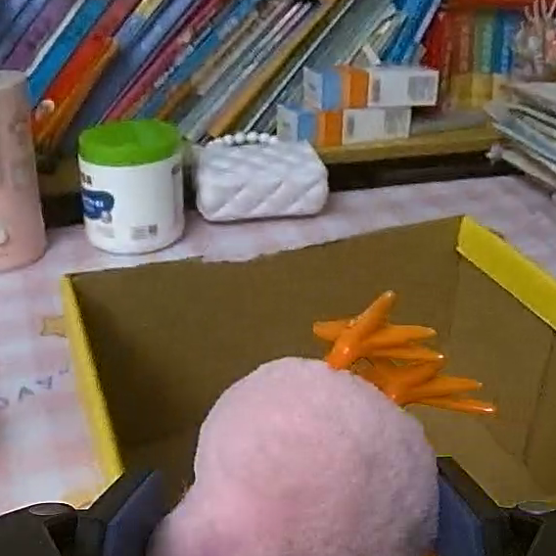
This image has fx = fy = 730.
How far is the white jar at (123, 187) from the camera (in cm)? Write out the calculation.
True size ~ 8.9 cm
Opposite edges: (81, 190), (182, 184)
Size in the image = sqrt((182 - 81)**2 + (190 - 184)**2) = 101 px
Distance = focal length * true size / size in the image = 730 * 8.9 / 101 = 64.3 cm
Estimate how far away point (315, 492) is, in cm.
11.7
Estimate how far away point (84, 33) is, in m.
0.69
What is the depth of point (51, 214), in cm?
69.3
